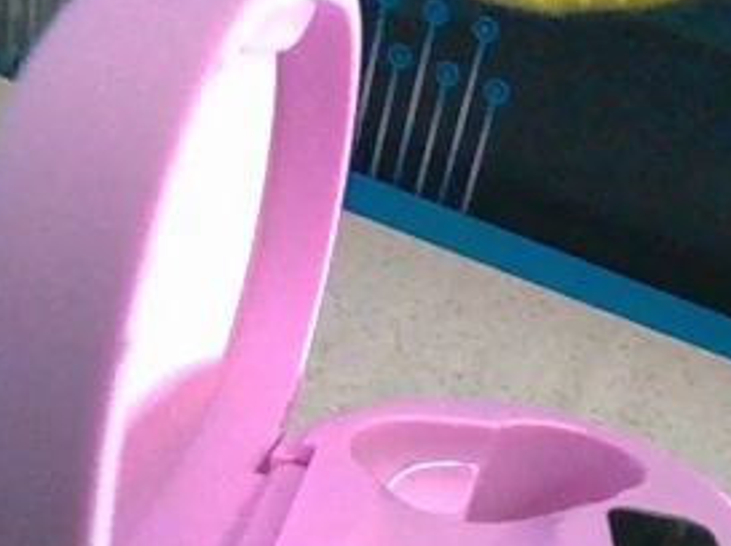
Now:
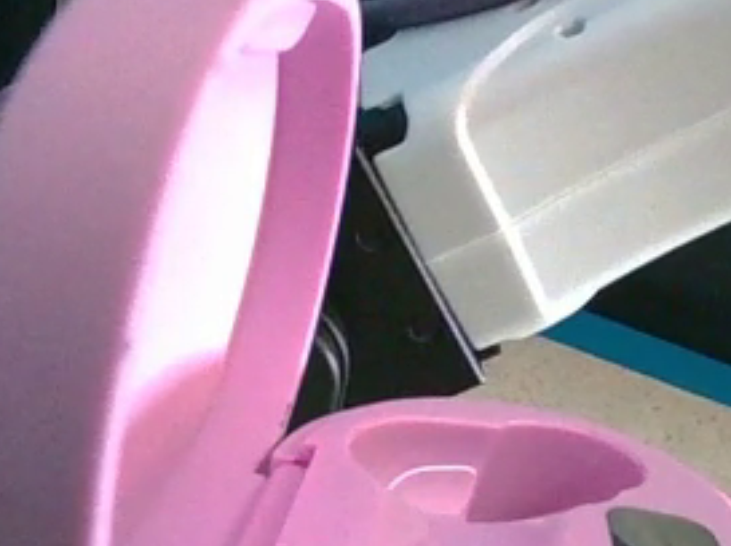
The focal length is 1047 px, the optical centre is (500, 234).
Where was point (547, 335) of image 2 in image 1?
[512, 272]
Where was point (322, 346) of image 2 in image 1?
hidden
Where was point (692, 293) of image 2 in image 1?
[659, 230]
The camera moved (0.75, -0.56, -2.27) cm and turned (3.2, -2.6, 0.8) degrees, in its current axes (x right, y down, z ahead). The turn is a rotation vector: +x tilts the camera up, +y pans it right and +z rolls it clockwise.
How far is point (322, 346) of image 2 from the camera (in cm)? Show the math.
Same point in image 1: hidden, so can't triangulate
Depth ≈ 18.0 cm
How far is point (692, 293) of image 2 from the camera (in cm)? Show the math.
Same point in image 1: (659, 230)
Lens distortion: small
Without the rotation = (659, 230) rotated by (-3.2, 2.6, -0.8) degrees = (709, 286)
Disparity in x = 709 - 692 = 17 px
Pixels from centre = 709 - 500 = 209 px
Depth = (focal length · move right - pixels from centre · move ahead) / disparity = (1047 · 0.75 - 209 · (-2.27)) / 17 = (785.25 - (-474.43)) / 17 = 1259.68 / 17 = 74.1 cm
